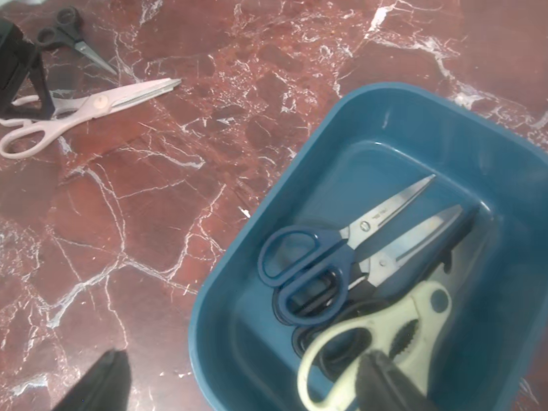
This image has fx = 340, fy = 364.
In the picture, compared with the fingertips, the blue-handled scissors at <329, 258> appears higher.
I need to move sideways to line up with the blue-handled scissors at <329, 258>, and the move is 6.4cm to the right.
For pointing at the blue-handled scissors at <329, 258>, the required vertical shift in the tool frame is down.
